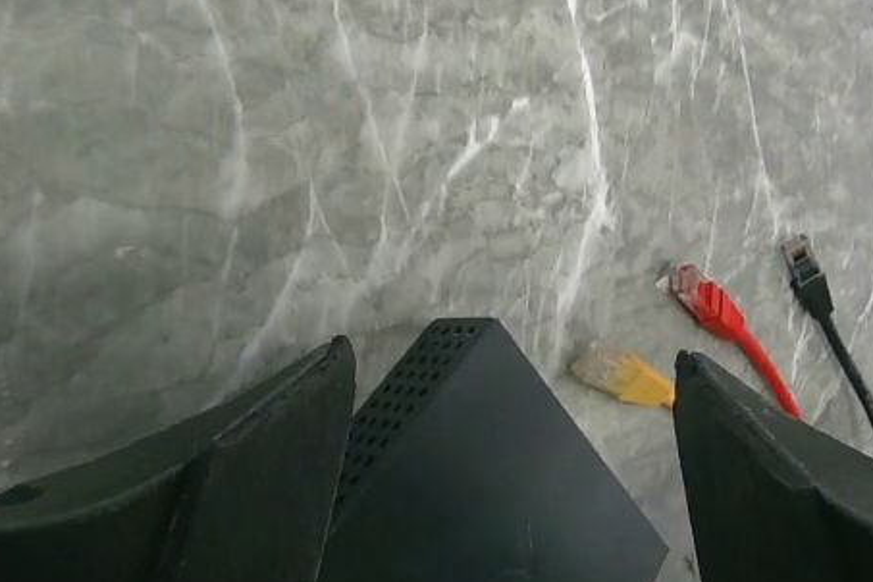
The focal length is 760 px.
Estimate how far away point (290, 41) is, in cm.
17.8
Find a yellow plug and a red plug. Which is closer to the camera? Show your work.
Yellow plug: pixel (625, 376), depth: about 23.5 cm
Red plug: pixel (696, 293), depth: about 27.6 cm
Compare the depths: 23.5 < 27.6
Closer: yellow plug
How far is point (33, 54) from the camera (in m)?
0.141
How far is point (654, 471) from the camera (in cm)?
26.6
